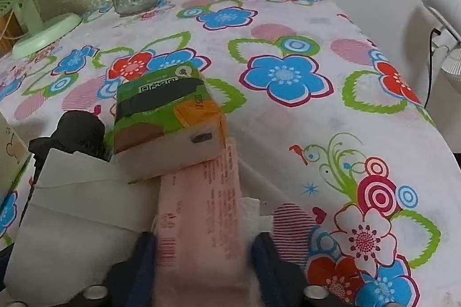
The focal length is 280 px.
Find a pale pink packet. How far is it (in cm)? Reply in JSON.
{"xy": [200, 278], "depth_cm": 10.6}
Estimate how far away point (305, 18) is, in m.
0.308
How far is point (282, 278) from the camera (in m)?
0.088
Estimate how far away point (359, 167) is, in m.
0.154
